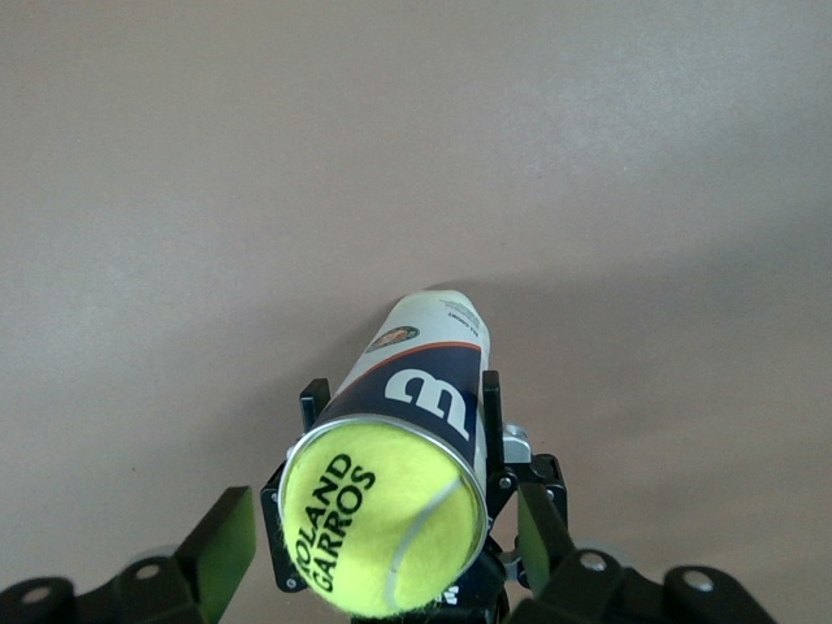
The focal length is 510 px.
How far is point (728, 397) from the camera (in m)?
0.381
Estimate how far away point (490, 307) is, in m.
0.377
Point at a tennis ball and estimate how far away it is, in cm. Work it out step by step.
Position in the image: (380, 507)
Edge pixels: (296, 567), (457, 466)
Apparent size = sqrt((457 - 296)**2 + (567 - 466)**2) = 190 px
Actual size ~ 5.8 cm
Depth = focal length * actual size / apparent size = 510 * 5.8 / 190 = 15.6 cm
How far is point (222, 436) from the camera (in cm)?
41.0
